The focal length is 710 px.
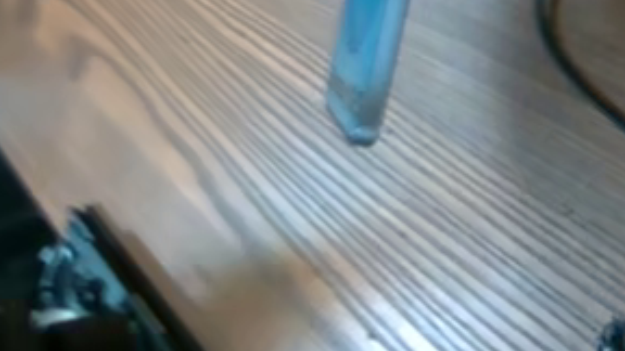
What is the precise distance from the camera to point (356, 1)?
0.213 meters

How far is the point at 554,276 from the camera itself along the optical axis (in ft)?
1.021

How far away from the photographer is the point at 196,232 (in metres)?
0.502

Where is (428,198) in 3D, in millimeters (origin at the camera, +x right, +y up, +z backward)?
(58, -11, -356)

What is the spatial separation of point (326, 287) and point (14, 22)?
1.660 ft

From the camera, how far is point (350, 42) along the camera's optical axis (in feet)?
0.709

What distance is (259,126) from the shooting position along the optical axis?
44.6cm

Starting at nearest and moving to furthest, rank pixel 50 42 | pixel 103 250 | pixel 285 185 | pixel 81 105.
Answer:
pixel 285 185
pixel 103 250
pixel 81 105
pixel 50 42

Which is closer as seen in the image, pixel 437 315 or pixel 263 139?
pixel 437 315

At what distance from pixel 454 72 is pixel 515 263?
0.093m

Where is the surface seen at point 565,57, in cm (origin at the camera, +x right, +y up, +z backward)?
(10.8, 5.1, -29.8)

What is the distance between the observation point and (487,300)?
336 mm

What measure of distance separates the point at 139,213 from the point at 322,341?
20.7cm

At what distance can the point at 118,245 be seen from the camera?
1.898 ft

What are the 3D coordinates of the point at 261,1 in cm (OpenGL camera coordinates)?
(-3.2, 11.1, -43.7)

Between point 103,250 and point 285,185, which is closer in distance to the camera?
point 285,185

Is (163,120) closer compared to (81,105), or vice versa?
(163,120)

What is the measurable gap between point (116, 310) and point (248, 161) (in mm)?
168

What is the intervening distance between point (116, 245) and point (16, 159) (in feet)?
0.758

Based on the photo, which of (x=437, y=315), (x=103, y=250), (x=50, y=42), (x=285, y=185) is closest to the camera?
(x=437, y=315)

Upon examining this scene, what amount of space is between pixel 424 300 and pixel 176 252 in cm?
22.3

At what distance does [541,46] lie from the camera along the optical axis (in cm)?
30.6

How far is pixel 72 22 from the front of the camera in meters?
0.627
